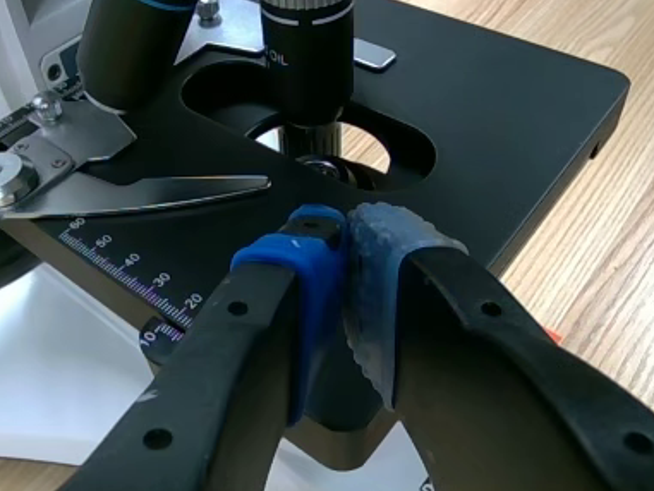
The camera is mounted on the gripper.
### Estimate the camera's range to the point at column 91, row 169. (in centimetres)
17.3 centimetres

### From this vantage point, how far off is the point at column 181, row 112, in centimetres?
18.8 centimetres

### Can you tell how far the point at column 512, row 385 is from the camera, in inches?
3.2 inches

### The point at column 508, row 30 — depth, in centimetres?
56.0 centimetres

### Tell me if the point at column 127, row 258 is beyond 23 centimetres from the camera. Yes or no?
No

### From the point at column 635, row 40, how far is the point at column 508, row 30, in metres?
0.097 metres

